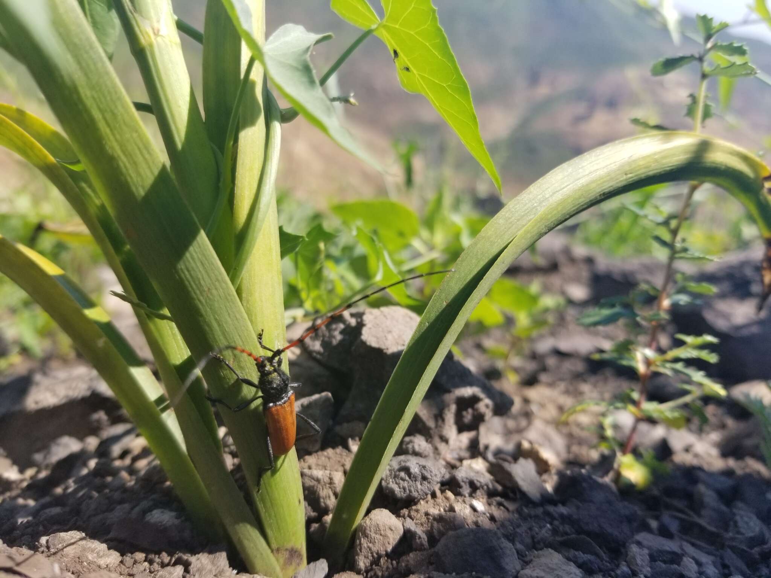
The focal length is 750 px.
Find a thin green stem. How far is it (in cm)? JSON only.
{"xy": [669, 266], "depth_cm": 23.9}
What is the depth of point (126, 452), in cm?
23.6
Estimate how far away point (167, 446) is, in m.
0.179
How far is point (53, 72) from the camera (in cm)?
13.3
